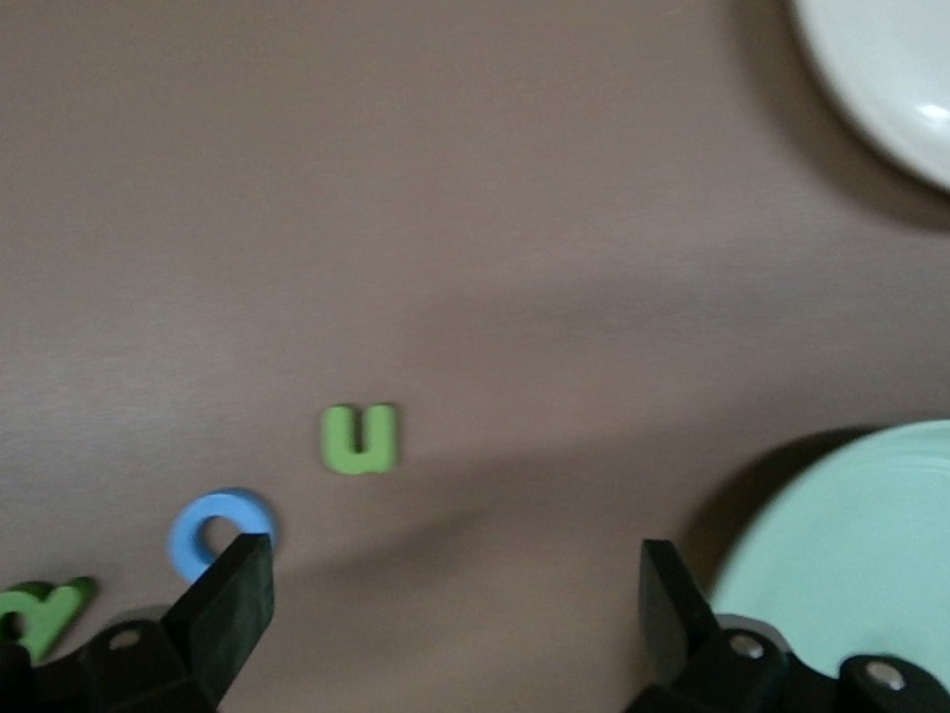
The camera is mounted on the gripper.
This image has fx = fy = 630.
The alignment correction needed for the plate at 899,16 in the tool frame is 7 inches to the right and 7 inches up.
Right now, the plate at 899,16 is 11 inches from the gripper tips.
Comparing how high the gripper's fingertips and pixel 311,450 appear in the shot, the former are lower.
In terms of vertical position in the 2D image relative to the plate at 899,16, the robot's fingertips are further down.
